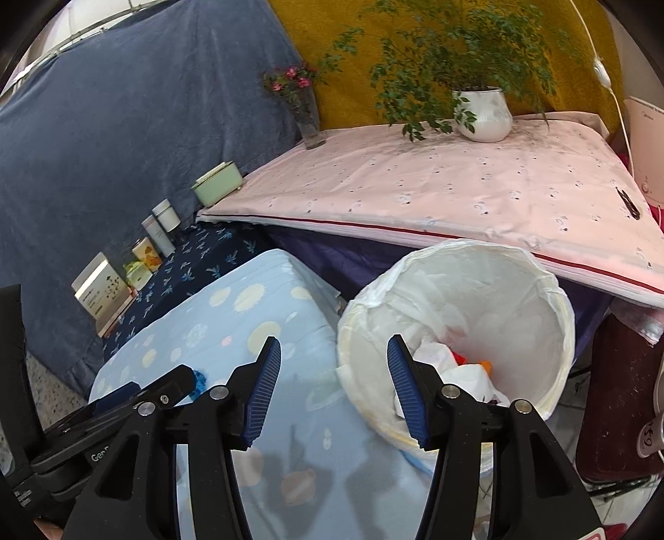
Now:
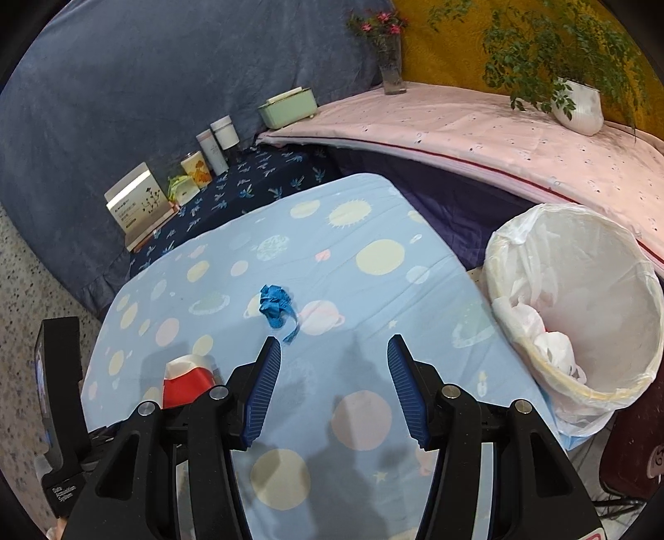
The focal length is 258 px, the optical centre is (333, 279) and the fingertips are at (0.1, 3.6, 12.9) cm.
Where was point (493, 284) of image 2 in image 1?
[338, 354]
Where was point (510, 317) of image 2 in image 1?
[346, 384]
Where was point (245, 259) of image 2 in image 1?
[179, 347]
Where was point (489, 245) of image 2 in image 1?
[344, 315]
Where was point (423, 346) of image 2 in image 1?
[284, 411]
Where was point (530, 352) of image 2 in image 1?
[365, 414]
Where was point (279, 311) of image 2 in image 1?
[197, 390]
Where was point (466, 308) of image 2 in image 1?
[320, 376]
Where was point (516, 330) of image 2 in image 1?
[349, 395]
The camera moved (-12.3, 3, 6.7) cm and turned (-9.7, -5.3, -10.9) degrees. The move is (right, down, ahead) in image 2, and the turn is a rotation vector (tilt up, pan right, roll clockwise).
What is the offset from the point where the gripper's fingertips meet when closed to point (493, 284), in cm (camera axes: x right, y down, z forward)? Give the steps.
In image 1: (338, 354)
Lens distortion: too large to triangulate
Depth by eye ≈ 19.6 cm
Right of the camera ≈ 14.1 cm
Down from the camera ≈ 0.4 cm
Offset = (right, down, depth) − fingertips = (14.1, 0.4, 19.6) − (0.1, 3.6, 12.9) = (14.0, -3.2, 6.7) cm
Is that point where the fingertips would close? no
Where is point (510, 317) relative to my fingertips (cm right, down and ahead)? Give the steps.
In image 1: (346, 384)
Lens distortion: too large to triangulate
Depth by eye ≈ 17.0 cm
Right of the camera ≈ 14.2 cm
Down from the camera ≈ 3.1 cm
Offset = (right, down, depth) − fingertips = (14.2, 3.1, 17.0) − (0.1, 3.6, 12.9) = (14.1, -0.5, 4.1) cm
Is that point where the fingertips would close? no
